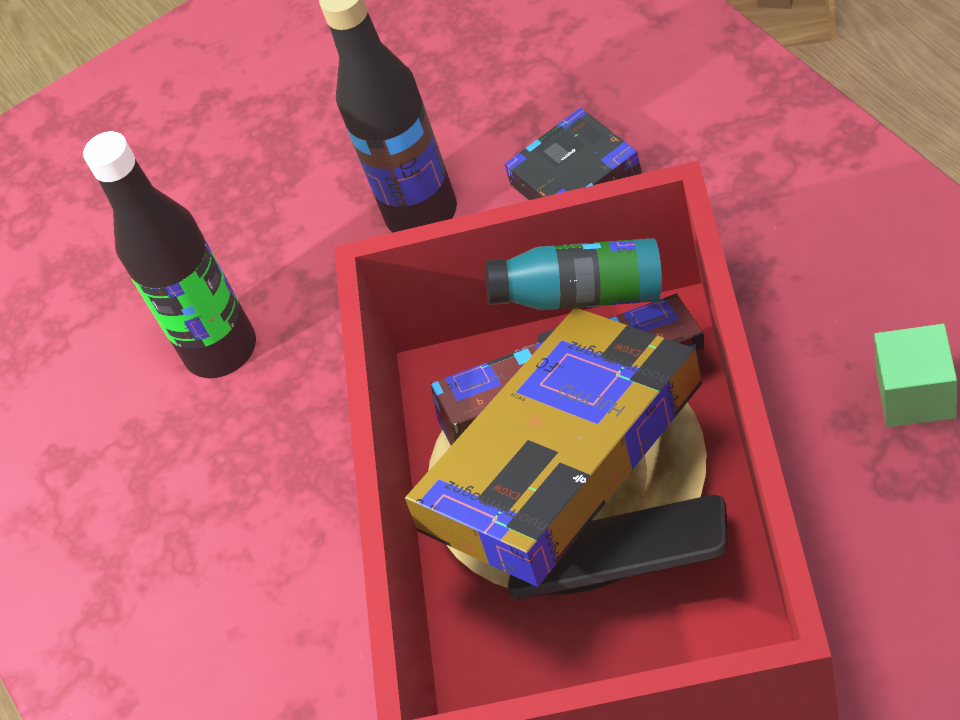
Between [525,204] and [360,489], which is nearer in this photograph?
[360,489]

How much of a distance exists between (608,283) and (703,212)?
8.3cm

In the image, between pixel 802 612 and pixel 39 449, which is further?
pixel 39 449

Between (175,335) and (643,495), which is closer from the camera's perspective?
(643,495)

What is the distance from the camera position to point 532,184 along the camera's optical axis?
4.391 ft

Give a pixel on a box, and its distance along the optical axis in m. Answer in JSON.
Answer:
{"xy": [555, 444], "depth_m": 1.086}

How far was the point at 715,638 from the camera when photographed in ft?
3.663

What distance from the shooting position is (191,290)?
1251 millimetres

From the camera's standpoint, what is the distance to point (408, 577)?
113.3 cm

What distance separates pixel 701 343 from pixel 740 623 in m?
0.198

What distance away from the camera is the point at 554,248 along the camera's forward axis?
1.157 meters

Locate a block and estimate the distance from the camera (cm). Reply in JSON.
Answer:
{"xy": [916, 375], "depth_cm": 114.5}

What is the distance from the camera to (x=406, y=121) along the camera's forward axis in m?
1.271

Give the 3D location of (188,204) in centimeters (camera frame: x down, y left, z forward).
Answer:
(-12.9, 24.2, 144.4)

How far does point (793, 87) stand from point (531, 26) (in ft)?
0.781

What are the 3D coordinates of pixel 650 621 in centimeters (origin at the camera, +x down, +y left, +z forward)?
(17.0, -11.1, 113.3)

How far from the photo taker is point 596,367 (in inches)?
44.37

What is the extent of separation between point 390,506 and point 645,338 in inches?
7.82

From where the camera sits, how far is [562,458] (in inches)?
42.39
